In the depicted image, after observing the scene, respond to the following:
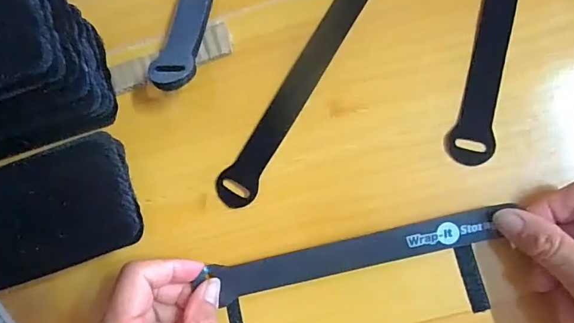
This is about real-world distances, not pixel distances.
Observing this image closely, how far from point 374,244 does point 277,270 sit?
6.2 cm

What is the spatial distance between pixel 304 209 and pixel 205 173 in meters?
0.07

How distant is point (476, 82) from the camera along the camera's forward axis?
0.937ft

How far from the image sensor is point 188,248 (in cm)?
27.2

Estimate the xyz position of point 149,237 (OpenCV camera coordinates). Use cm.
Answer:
(-8.9, 4.9, 27.5)

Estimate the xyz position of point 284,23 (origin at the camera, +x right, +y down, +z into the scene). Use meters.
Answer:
(-0.002, -0.093, 0.298)

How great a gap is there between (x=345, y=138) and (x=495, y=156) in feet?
0.30

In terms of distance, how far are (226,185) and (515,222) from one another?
170 mm

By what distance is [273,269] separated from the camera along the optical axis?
0.27 meters

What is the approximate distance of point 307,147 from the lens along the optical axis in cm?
28.2

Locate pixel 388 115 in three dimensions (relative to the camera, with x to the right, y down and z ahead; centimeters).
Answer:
(6.4, -2.9, 28.4)

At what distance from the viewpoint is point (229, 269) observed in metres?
0.27

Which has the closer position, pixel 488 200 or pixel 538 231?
pixel 538 231

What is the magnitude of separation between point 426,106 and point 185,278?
0.606 ft

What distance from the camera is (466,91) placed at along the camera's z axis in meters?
0.29

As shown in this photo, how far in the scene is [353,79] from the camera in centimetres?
28.8

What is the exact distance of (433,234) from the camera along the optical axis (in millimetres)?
266

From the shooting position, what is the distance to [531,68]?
0.28m

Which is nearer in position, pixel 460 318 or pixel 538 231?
pixel 538 231

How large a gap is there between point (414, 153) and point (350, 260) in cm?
7.8

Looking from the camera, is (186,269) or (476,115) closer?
(186,269)
